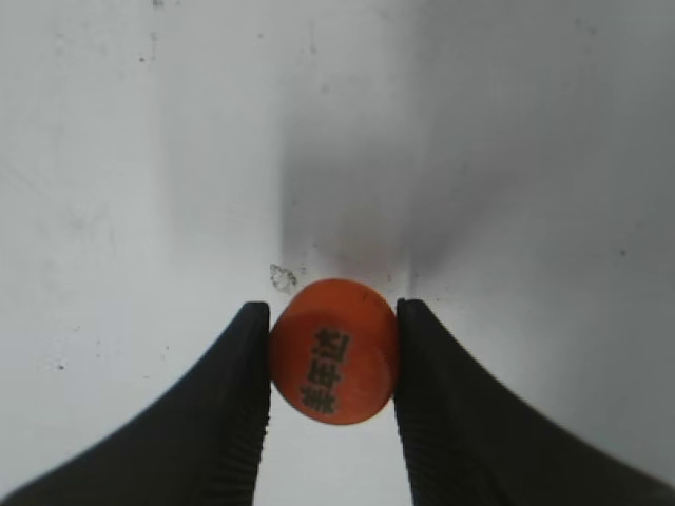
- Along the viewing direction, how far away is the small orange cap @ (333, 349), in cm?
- 11cm
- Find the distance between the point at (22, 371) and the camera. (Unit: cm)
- 17cm
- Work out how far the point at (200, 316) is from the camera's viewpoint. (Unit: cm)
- 15cm
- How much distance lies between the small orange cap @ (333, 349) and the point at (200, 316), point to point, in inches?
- 2in
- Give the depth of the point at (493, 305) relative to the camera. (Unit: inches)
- 5in
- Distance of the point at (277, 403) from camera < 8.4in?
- Yep
